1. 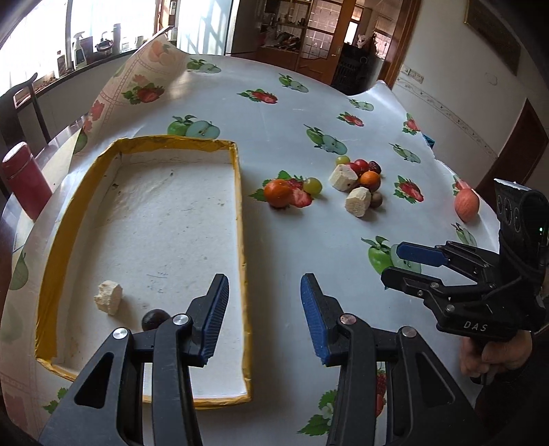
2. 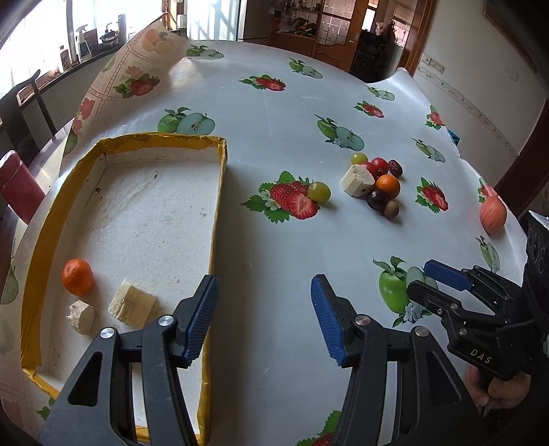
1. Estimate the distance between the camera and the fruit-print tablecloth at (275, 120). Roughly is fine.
299 mm.
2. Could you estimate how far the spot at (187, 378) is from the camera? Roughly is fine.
123 mm.
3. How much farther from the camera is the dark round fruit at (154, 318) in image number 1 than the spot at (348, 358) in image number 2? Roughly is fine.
77 mm.
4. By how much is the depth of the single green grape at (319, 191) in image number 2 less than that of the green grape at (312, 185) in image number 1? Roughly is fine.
51 mm.
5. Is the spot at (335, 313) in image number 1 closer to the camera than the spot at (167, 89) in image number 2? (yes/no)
Yes.
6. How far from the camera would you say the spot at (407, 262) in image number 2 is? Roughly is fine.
199 mm.
